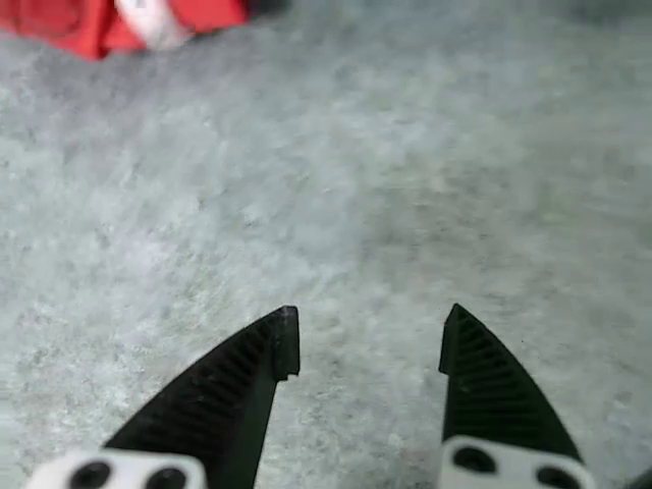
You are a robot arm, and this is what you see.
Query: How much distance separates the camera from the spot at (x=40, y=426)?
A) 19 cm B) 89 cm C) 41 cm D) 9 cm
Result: A
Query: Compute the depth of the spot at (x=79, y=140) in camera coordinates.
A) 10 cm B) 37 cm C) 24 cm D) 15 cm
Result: D
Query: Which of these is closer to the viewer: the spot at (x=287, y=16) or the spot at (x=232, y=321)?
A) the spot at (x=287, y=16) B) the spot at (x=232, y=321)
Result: A
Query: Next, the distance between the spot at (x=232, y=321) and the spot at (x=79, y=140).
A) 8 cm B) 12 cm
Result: A
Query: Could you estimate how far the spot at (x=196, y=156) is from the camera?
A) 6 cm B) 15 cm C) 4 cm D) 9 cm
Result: B
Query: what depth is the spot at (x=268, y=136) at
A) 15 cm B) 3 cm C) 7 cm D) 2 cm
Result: A
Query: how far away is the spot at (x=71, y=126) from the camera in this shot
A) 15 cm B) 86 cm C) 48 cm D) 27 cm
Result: A
